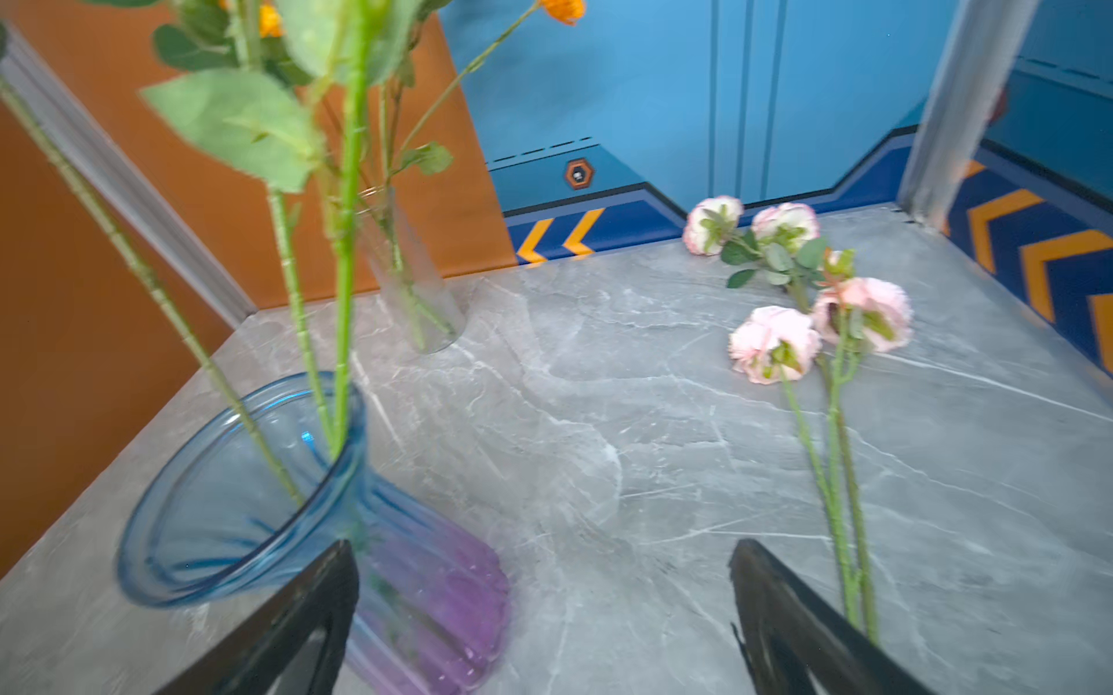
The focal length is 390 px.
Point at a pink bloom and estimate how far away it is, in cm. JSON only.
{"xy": [774, 326], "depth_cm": 36.8}
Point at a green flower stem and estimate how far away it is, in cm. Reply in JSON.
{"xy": [825, 483], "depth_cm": 30.6}
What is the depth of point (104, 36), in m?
0.535
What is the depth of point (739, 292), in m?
0.480
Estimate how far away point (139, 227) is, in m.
0.685
